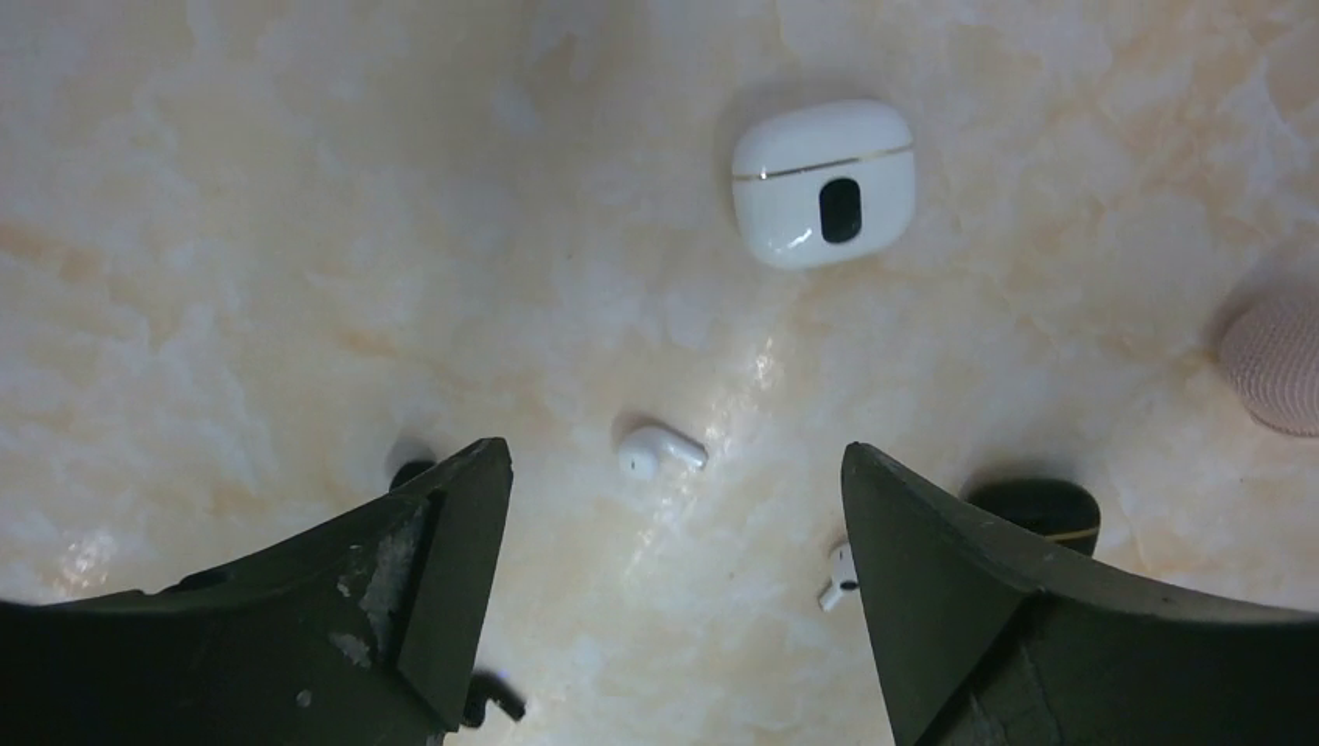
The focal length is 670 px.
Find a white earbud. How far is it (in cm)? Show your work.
Pixel: (652, 443)
Endpoints: (618, 452), (705, 452)
Span in the image = 705 - 618 = 87 px
Physical span: about 3.0 cm
Depth = focal length * physical span / span in the image = 670 * 3.0 / 87 = 23.1 cm
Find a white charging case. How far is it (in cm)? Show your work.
Pixel: (822, 159)
Endpoints: (734, 202), (914, 166)
Span in the image = sqrt((914 - 734)^2 + (202 - 166)^2) = 184 px
Physical span: about 5.2 cm
Depth = focal length * physical span / span in the image = 670 * 5.2 / 184 = 18.9 cm
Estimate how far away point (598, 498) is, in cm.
24.0
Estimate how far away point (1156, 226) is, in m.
0.232
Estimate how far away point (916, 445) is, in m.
0.250
